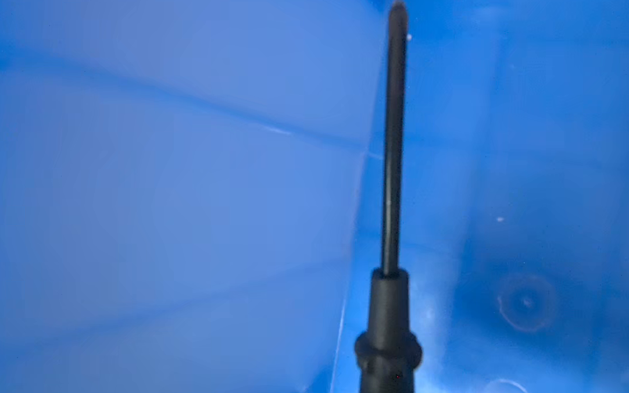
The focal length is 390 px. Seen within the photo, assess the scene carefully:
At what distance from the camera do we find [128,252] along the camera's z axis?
0.263ft

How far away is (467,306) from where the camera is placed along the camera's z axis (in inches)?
4.92

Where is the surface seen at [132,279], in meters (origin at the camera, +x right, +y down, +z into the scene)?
(-0.033, 0.015, 0.082)

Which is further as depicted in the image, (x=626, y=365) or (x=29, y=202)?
(x=626, y=365)

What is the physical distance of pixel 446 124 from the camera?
124mm

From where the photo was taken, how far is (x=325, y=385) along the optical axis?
15.2 cm

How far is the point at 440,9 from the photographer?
0.12 m

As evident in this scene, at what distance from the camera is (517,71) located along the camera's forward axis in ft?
0.37

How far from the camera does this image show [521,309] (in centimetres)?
11.5

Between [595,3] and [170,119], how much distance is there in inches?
4.56

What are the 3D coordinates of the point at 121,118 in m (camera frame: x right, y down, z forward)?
(-0.031, -0.012, 0.074)

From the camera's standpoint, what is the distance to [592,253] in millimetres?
103

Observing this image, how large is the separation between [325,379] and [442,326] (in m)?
0.05

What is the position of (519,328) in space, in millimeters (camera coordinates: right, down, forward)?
(66, 40, 116)

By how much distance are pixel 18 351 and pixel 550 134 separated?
128 millimetres

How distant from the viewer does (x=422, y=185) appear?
130mm

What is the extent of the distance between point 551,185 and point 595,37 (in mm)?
42

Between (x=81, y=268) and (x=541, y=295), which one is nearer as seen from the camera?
(x=81, y=268)

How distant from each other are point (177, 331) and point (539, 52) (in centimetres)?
12.0

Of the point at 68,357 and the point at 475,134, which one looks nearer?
the point at 68,357
